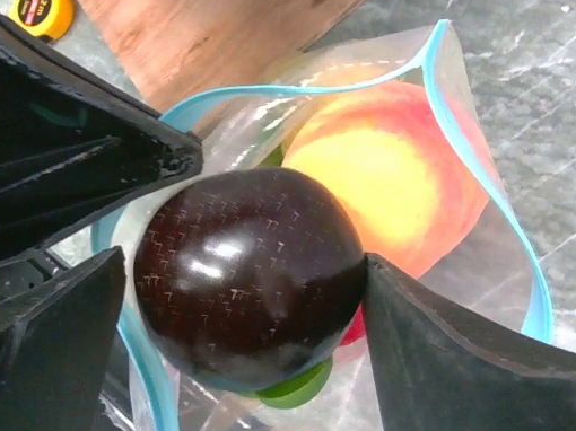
Am I right that the dark purple fruit @ <251, 269> is wider than 12 cm? Yes or no?
No.
Which one is closer up, the dark purple fruit @ <251, 269> or the yellow tape measure @ <43, 7>?
The dark purple fruit.
